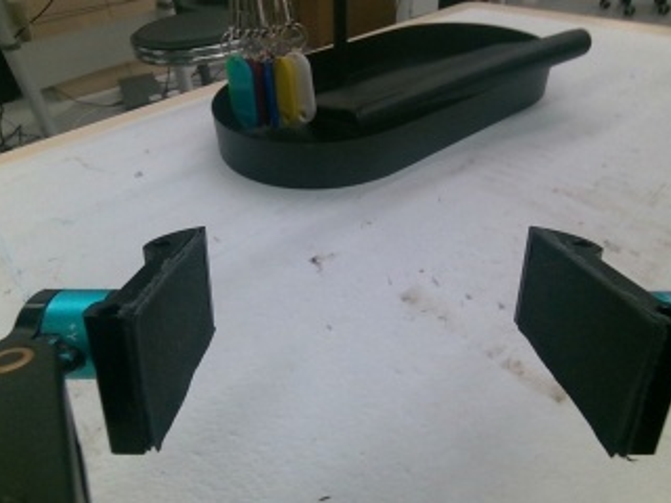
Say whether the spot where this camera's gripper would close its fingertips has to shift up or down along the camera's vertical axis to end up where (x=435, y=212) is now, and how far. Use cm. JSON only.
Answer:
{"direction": "up", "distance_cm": 2.7}

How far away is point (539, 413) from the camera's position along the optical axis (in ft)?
0.508

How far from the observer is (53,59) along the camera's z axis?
1460mm

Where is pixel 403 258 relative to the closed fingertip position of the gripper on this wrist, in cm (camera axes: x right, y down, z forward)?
(2.5, -0.3, 10.7)

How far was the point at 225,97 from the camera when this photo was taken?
0.329 meters

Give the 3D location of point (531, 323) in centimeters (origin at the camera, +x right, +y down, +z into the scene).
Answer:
(4.3, 1.6, 10.1)

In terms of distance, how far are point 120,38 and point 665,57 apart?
1.670m

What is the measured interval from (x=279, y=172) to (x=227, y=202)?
3.6cm

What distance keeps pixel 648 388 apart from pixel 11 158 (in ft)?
1.313

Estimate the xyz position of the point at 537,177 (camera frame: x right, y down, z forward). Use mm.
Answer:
(121, -45, 275)

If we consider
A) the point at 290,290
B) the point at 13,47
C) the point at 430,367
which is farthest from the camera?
the point at 13,47

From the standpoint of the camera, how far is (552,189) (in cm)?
26.3

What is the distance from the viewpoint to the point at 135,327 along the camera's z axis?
70 millimetres

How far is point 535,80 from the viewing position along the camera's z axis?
344 mm

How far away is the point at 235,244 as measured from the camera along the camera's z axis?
0.764 ft

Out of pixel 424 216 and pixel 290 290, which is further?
pixel 424 216

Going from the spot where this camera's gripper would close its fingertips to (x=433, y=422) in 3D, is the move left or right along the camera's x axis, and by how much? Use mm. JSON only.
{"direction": "right", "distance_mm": 25}

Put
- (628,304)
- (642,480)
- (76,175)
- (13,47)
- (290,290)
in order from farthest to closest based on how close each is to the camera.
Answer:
(13,47), (76,175), (290,290), (642,480), (628,304)

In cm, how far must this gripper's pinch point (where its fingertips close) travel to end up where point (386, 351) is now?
7.3

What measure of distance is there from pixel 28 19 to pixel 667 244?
175.7 centimetres

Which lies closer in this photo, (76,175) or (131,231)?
(131,231)

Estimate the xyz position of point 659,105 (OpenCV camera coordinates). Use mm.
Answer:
(248, -112, 351)

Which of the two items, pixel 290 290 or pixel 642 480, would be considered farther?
pixel 290 290

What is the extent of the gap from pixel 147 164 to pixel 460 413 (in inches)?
10.15

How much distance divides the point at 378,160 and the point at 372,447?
0.174 m

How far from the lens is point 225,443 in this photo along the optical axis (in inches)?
5.87

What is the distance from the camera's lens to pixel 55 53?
1.455 metres
